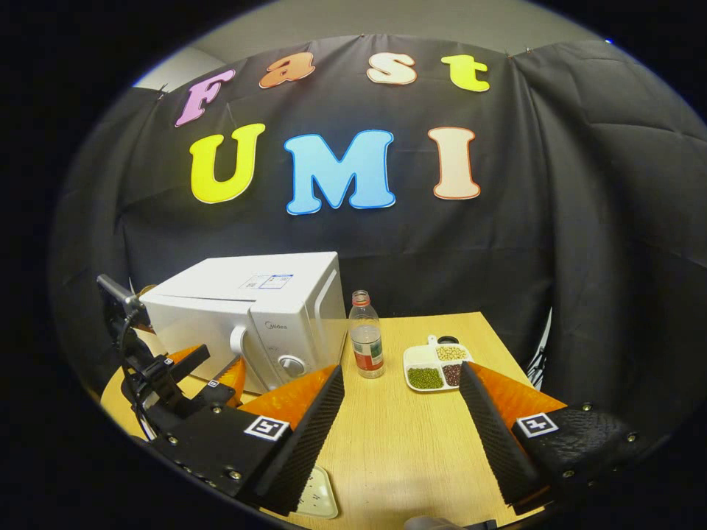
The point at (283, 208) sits 71.0 cm from the camera.
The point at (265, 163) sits 67.5 cm from the camera.
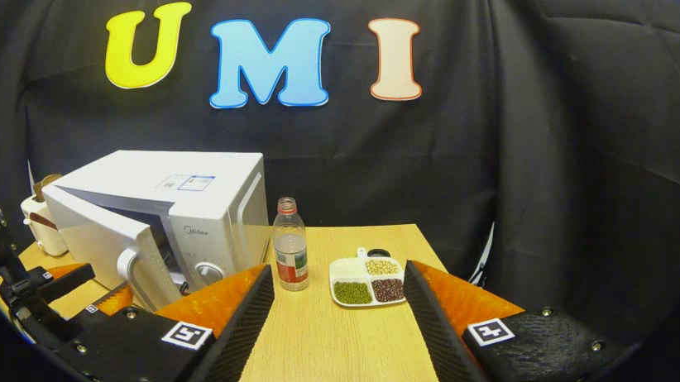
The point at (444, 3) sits 60.4 cm from the camera.
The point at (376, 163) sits 74.9 cm from the camera.
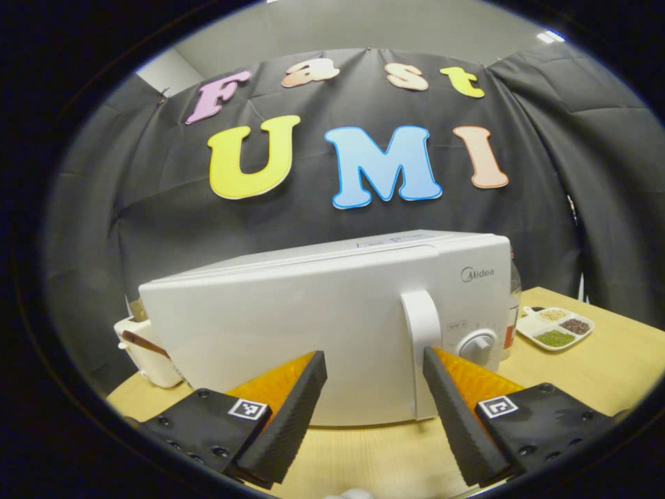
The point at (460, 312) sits 16.4 cm from the camera.
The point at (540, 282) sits 55.5 cm from the camera.
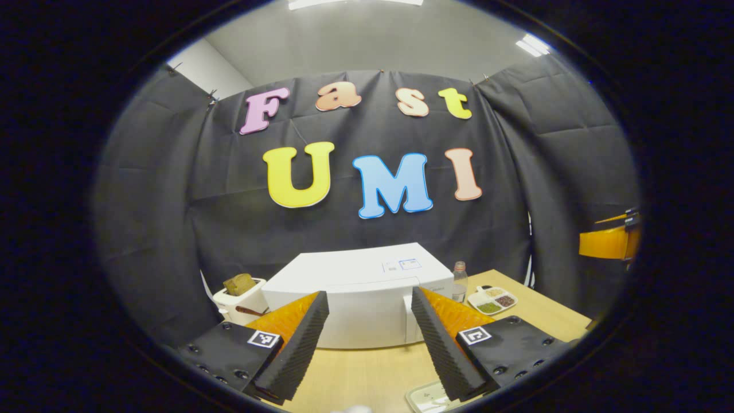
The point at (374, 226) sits 81.6 cm from the camera.
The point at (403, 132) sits 86.3 cm from the camera.
